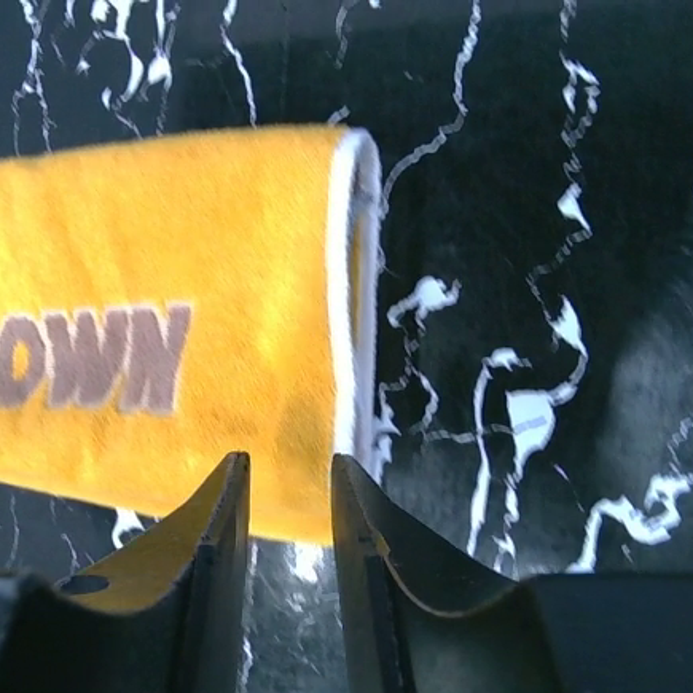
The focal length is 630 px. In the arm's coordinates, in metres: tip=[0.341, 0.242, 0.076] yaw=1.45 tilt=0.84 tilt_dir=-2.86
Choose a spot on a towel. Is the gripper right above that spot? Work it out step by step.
Towel: pixel (101, 319)
Going straight down, the gripper lands at: (337, 444)
Offset right in the image ≈ -0.087 m
Offset up in the image ≈ 0.036 m
Image right, in the arm's axes = (cos(yaw), sin(yaw)) = (cos(1.45), sin(1.45)) = (0.121, 0.993)
Image up, in the arm's axes = (-sin(yaw), cos(yaw)) = (-0.993, 0.121)
Move = offset right × image right + offset up × image up = -0.087 × (0.121, 0.993) + 0.036 × (-0.993, 0.121) = (-0.046, -0.082) m
Target = tip + move = (0.341, 0.242) + (-0.046, -0.082) = (0.295, 0.160) m
Length of the move = √((-0.046)² + (-0.082)²) = 0.094 m
Lined up (within 0.02 m)? 0.094 ≥ 0.02, so no
